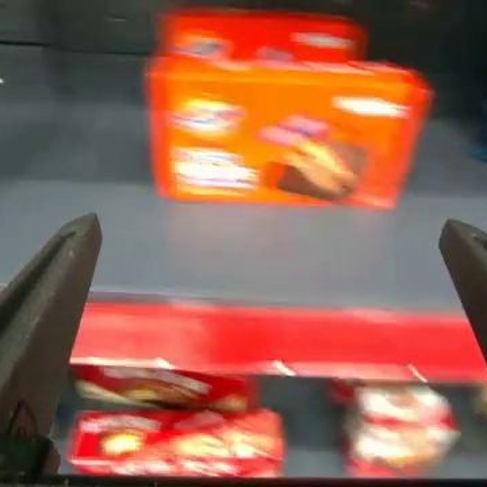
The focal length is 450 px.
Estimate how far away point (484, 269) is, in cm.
10.2
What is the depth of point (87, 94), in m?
0.478
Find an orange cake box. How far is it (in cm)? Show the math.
Pixel: (192, 444)
Edge pixels: (72, 443), (283, 443)
Apparent span = 283 − 72 = 211 px
True span ≈ 23.0 cm
Depth = focal length × true span / apparent span = 450 × 23.0 / 211 = 49.1 cm
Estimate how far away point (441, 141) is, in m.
0.442
